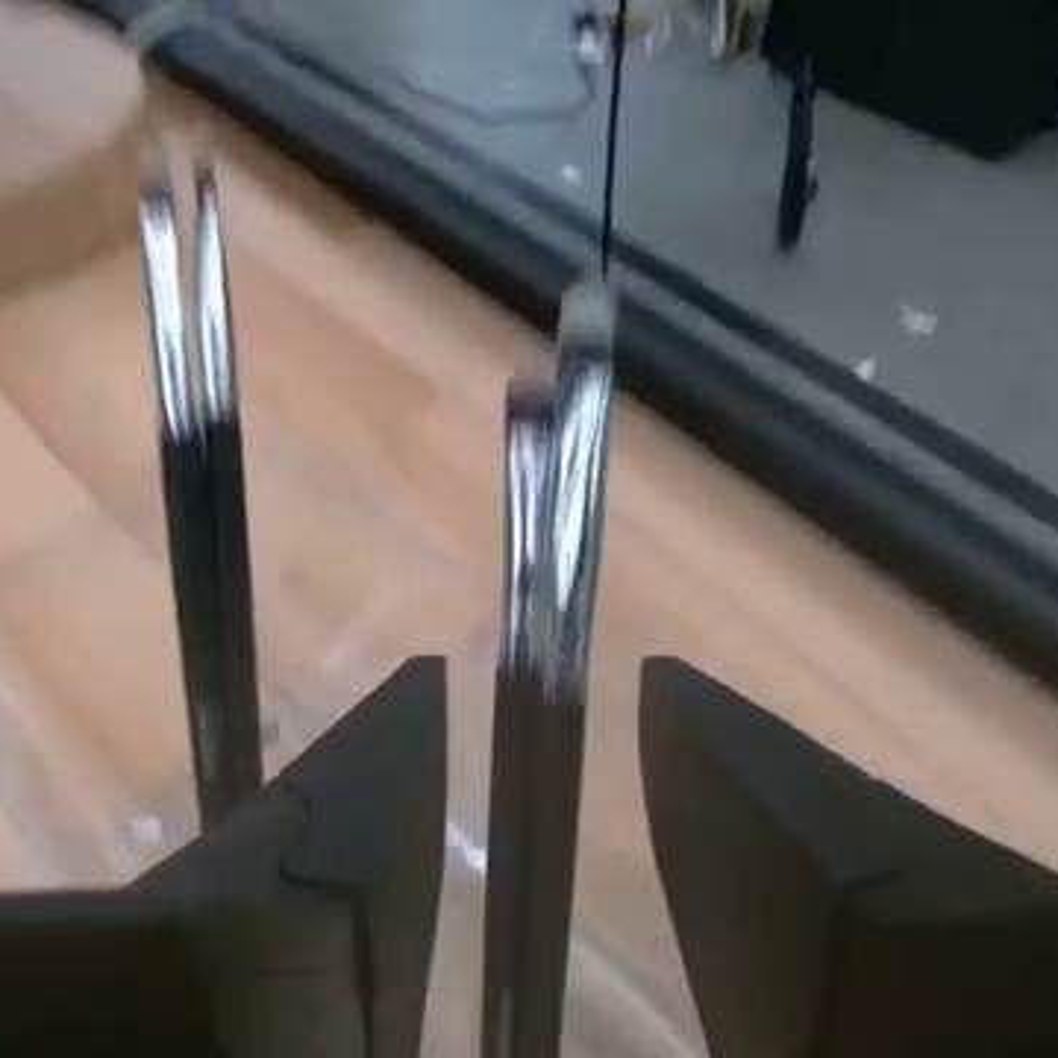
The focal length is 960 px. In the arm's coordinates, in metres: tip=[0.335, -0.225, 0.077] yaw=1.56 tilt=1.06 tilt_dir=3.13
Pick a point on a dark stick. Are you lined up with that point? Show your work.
Dark stick: at (216, 436)
Where the gripper would land if lowered vertically: (539, 779)
Offset right in the image ≈ -0.044 m
Offset up in the image ≈ 0.043 m
Image right, in the arm's axes = (cos(yaw), sin(yaw)) = (cos(1.56), sin(1.56)) = (0.011, 1.000)
Image up, in the arm's axes = (-sin(yaw), cos(yaw)) = (-1.000, 0.011)
Move = offset right × image right + offset up × image up = -0.044 × (0.011, 1.000) + 0.043 × (-1.000, 0.011) = (-0.043, -0.044) m
New position = tip + move = (0.335, -0.225) + (-0.043, -0.044) = (0.292, -0.269) m
Distance to move = √((-0.043)² + (-0.044)²) = 0.062 m
Lined up (within 0.02 m)? 0.062 ≥ 0.02, so no
